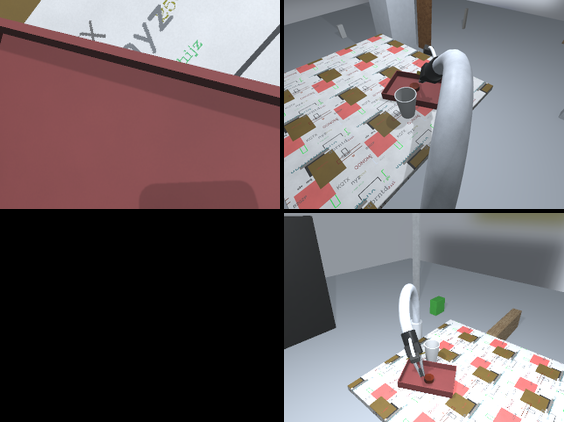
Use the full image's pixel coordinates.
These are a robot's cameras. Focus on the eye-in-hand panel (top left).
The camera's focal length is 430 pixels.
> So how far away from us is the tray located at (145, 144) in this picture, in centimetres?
18.1
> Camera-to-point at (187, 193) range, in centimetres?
17.0
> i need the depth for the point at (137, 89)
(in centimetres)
18.6
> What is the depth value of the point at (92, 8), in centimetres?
20.5
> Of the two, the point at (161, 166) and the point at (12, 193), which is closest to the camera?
point at (161, 166)
